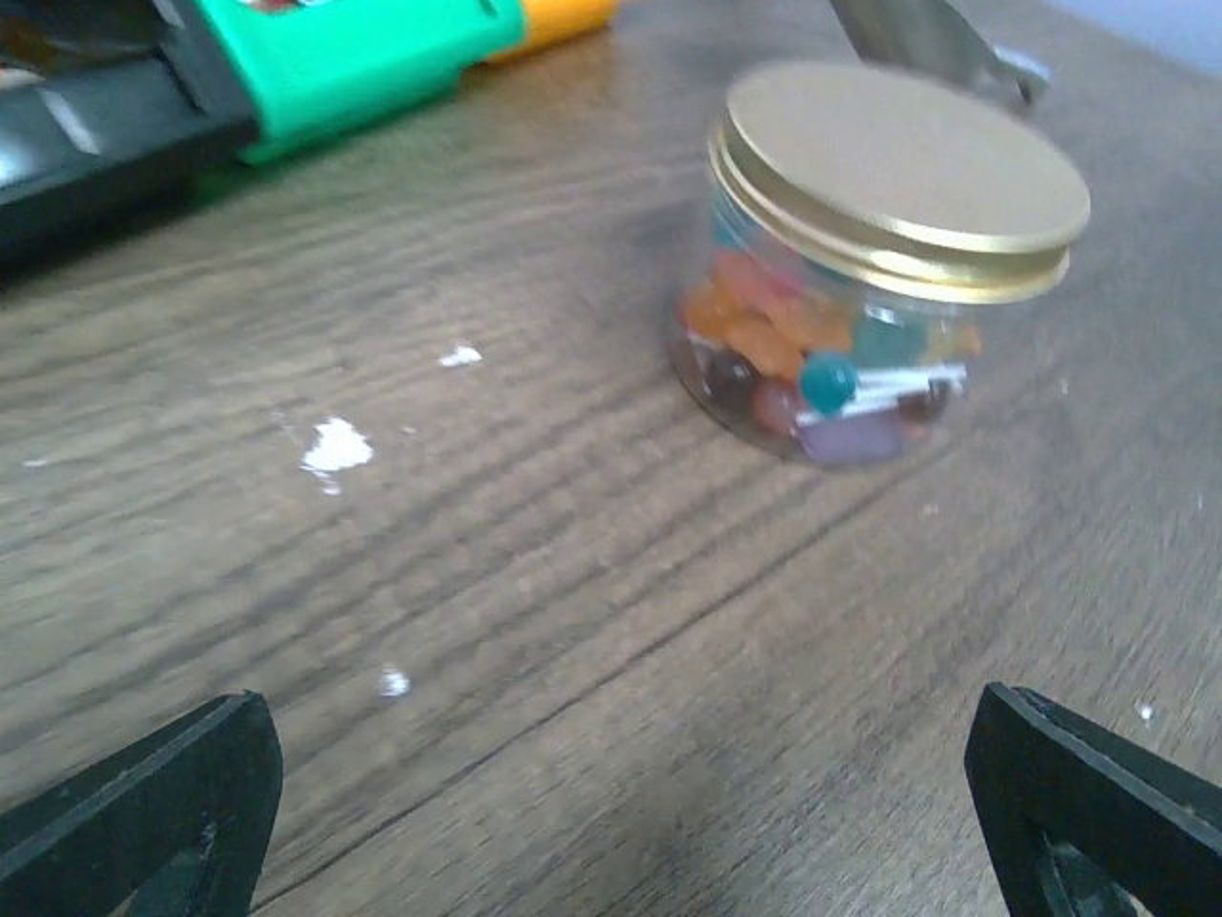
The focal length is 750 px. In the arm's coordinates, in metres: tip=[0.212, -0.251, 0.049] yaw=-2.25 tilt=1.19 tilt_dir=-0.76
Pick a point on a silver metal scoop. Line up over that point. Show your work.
Silver metal scoop: pixel (875, 33)
Going straight down, the gripper lands at: (579, 833)
Error right in the picture ~ 0.117 m
Error up in the picture ~ 0.326 m
Picture right, in the arm's axes = (cos(yaw), sin(yaw)) = (cos(-2.25), sin(-2.25)) = (-0.628, -0.778)
Picture up, in the arm's axes = (-sin(yaw), cos(yaw)) = (0.778, -0.628)
Move = error right * picture right + error up * picture up = 0.117 * (-0.628, -0.778) + 0.326 * (0.778, -0.628) = (0.180, -0.296) m
New position = tip + move = (0.212, -0.251) + (0.180, -0.296) = (0.392, -0.547) m
Distance to move = sqrt(0.180**2 + (-0.296)**2) = 0.346 m
Lined up to begin with (within 0.02 m)? 0.346 >= 0.02, so no
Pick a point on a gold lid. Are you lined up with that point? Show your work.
Gold lid: pixel (884, 172)
Going straight down, the gripper lands at: (579, 833)
Error right in the picture ~ 0.051 m
Error up in the picture ~ 0.109 m
Picture right, in the arm's axes = (cos(yaw), sin(yaw)) = (cos(-2.25), sin(-2.25)) = (-0.628, -0.778)
Picture up, in the arm's axes = (-sin(yaw), cos(yaw)) = (0.778, -0.628)
Move = error right * picture right + error up * picture up = 0.051 * (-0.628, -0.778) + 0.109 * (0.778, -0.628) = (0.053, -0.108) m
New position = tip + move = (0.212, -0.251) + (0.053, -0.108) = (0.265, -0.359) m
Distance to move = sqrt(0.053**2 + (-0.108)**2) = 0.120 m
Lined up (within 0.02 m)? 0.120 >= 0.02, so no
